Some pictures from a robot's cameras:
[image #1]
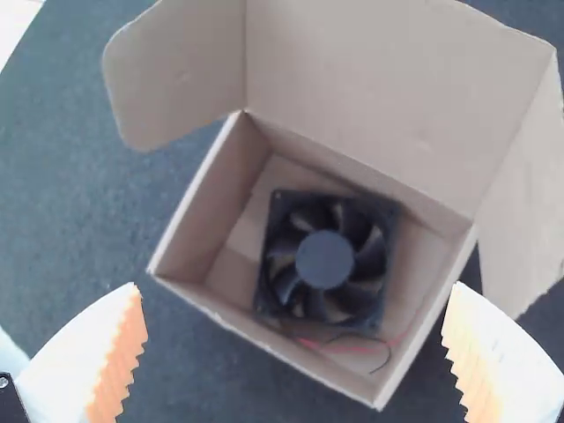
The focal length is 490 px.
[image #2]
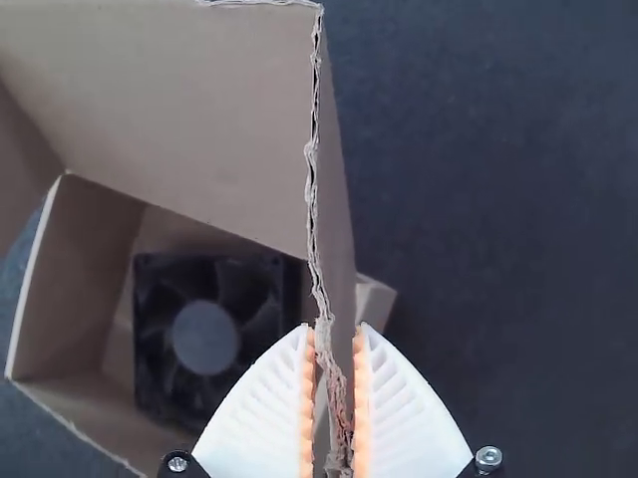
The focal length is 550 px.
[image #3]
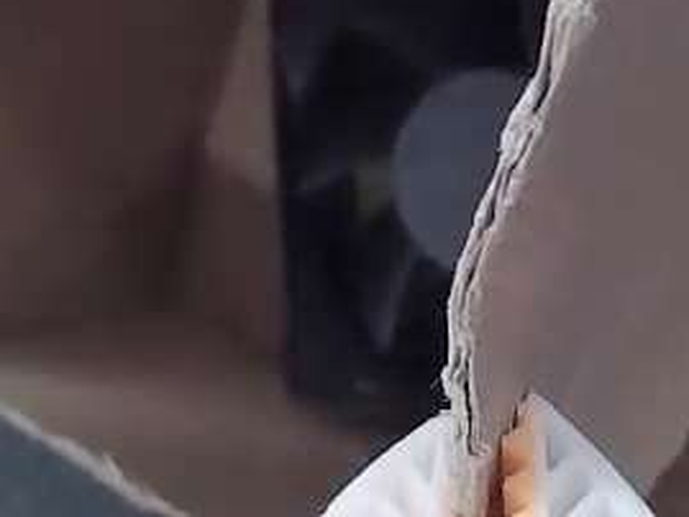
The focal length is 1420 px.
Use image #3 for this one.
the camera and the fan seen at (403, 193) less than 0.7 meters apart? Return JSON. {"estimate": true}
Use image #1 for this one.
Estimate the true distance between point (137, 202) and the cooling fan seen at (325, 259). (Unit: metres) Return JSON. {"estimate_m": 0.182}
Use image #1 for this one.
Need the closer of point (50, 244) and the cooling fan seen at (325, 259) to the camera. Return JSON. {"estimate": "cooling fan seen at (325, 259)"}
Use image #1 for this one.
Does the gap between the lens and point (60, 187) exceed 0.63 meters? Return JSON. {"estimate": false}
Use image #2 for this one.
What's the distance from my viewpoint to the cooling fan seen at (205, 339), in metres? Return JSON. {"estimate_m": 0.285}
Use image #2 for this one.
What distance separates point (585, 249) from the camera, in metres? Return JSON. {"estimate_m": 0.272}
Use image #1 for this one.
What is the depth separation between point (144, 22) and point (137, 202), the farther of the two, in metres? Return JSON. {"estimate_m": 0.212}
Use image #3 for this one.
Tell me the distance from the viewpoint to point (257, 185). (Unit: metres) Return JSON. {"estimate_m": 0.327}
